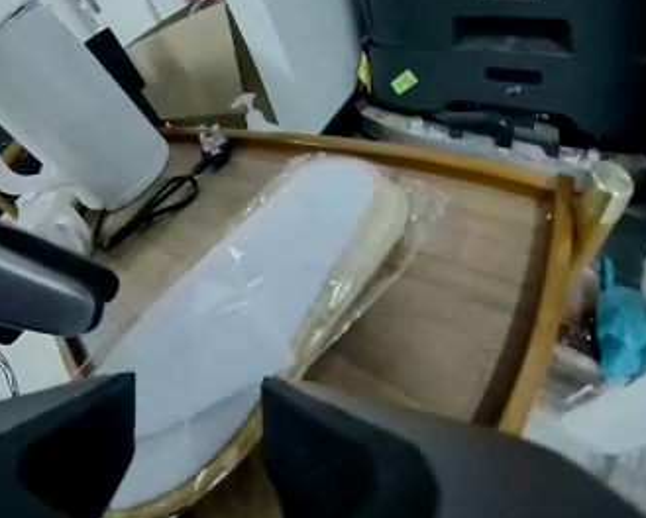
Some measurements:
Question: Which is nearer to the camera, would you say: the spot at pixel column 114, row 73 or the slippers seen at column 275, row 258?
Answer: slippers seen at column 275, row 258

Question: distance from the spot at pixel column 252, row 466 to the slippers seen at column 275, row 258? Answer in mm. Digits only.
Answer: 116

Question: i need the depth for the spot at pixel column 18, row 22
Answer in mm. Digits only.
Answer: 128

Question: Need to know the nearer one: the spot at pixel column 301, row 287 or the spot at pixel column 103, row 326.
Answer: spot at pixel column 301, row 287

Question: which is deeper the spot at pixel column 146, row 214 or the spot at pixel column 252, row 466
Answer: spot at pixel column 146, row 214

